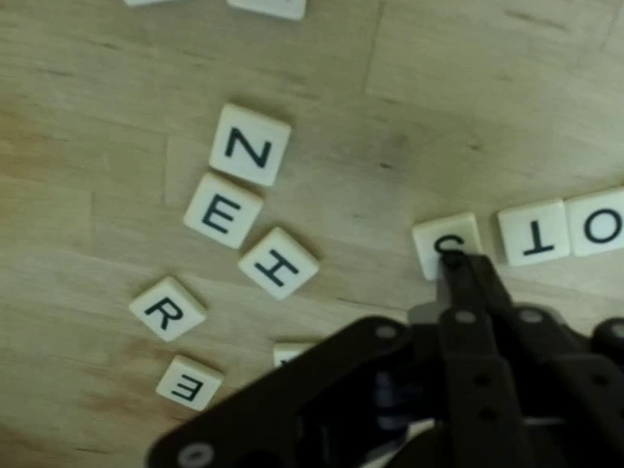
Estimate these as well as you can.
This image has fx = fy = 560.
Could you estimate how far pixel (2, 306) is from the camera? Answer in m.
0.199
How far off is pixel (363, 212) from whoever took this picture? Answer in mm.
166
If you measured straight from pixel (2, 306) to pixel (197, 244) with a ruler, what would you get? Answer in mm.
74
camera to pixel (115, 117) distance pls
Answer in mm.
160
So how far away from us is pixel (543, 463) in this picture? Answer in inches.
3.3
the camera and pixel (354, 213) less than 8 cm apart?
no
